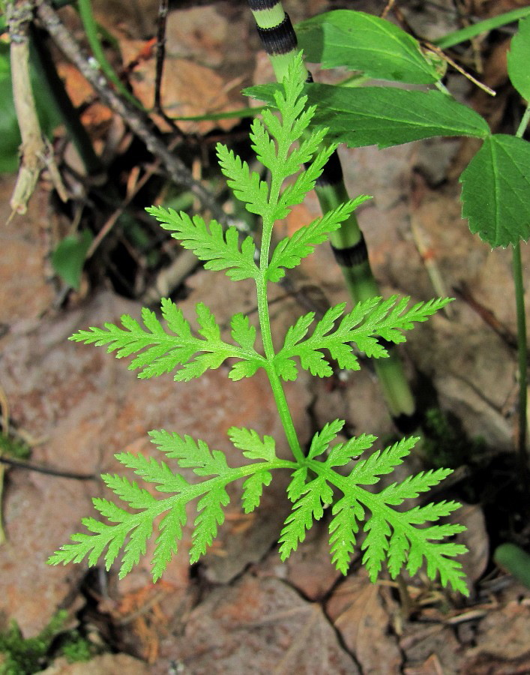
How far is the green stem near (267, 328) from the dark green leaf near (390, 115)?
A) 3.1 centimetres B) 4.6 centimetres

B)

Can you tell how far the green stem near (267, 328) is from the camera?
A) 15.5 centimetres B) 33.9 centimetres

A)

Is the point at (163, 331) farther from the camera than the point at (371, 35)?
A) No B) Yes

A)

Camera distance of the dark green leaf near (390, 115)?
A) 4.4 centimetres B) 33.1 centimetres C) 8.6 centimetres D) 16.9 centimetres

D)

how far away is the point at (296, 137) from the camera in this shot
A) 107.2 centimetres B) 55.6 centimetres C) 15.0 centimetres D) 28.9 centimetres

C)

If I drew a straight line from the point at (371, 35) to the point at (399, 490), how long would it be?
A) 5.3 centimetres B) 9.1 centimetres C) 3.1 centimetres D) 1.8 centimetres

B)

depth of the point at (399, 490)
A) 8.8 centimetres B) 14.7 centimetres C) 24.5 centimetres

B)

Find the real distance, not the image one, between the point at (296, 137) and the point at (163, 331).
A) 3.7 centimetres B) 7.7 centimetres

A)

